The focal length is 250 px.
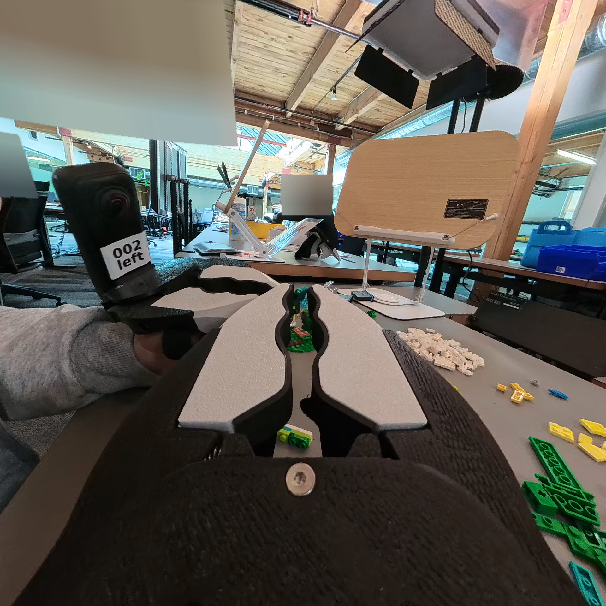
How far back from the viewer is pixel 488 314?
0.58 m

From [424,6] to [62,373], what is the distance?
897mm

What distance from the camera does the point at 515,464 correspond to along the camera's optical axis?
19.7 centimetres

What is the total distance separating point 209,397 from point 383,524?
49mm

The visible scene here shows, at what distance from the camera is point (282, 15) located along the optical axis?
270.5 cm

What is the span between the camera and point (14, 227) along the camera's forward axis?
5.959 ft

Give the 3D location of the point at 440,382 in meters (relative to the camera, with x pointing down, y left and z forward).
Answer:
(0.023, -0.040, 0.074)

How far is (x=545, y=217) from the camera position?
380.2cm

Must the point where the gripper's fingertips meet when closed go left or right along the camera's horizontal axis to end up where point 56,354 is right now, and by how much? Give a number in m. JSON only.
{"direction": "left", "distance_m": 0.209}

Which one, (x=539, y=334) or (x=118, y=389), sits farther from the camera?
(x=539, y=334)

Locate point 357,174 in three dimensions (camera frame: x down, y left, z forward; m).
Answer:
(-0.315, -0.133, 0.625)

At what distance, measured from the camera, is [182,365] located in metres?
0.08

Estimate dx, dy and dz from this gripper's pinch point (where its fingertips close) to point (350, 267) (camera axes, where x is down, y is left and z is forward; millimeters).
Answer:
(-103, -152, 661)

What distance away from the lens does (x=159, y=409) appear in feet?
0.22

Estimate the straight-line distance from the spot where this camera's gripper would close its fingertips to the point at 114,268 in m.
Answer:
0.16

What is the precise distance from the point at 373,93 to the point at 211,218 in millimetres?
3692

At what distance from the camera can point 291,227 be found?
92.5 centimetres

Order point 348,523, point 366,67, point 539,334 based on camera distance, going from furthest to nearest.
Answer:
point 366,67 > point 539,334 > point 348,523

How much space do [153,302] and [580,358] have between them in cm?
62.4

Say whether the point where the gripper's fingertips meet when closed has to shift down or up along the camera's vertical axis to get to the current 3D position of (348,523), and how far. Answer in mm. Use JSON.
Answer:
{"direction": "down", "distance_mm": 46}

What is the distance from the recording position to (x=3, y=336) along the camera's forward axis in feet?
0.72

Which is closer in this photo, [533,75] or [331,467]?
[331,467]

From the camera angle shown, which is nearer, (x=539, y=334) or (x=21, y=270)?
(x=539, y=334)

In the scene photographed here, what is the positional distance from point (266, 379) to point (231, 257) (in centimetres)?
68.1

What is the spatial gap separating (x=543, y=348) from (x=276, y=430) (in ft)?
1.97

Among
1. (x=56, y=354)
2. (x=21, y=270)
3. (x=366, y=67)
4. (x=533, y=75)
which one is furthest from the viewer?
(x=533, y=75)

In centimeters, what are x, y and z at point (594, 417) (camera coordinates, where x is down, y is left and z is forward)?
(12.0, -30.5, 26.6)
